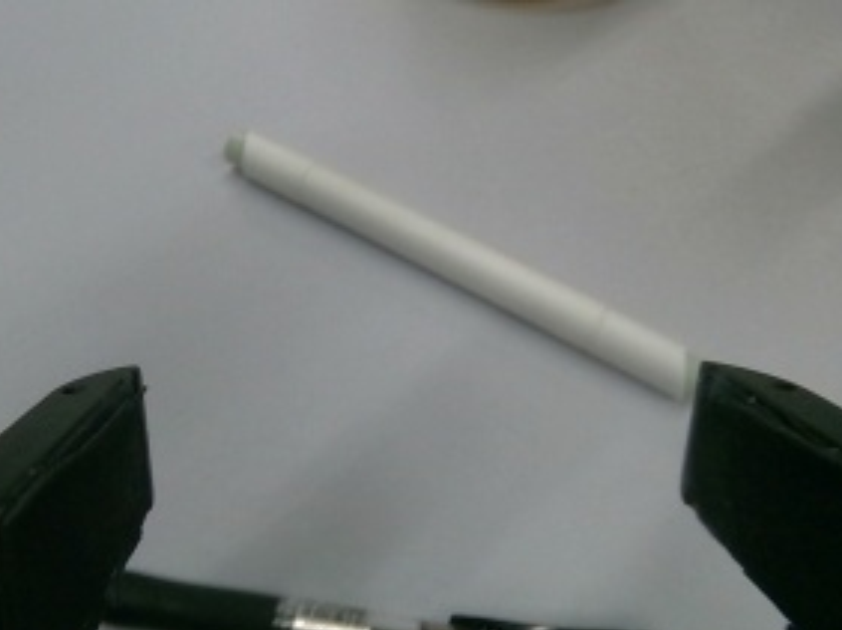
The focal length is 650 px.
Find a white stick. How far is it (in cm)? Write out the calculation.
Pixel: (553, 306)
Endpoints: (451, 283), (473, 241)
Apparent size = √((473 − 451)² + (283 − 241)²) = 47 px
Actual size ≈ 1.3 cm
Depth = focal length × actual size / apparent size = 650 × 1.3 / 47 = 18.0 cm
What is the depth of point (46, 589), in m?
0.063
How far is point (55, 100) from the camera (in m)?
0.214
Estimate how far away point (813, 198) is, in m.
0.195
